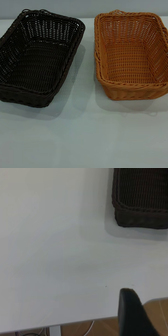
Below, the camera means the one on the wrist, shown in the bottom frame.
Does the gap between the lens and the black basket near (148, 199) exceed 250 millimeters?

yep

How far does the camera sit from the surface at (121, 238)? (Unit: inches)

21 inches

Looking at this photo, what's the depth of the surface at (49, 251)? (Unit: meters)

0.53 meters

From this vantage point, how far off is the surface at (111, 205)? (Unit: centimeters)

58 centimeters

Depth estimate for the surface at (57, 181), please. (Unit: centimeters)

62 centimeters

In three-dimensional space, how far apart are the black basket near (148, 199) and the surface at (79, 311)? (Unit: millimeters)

335 millimeters

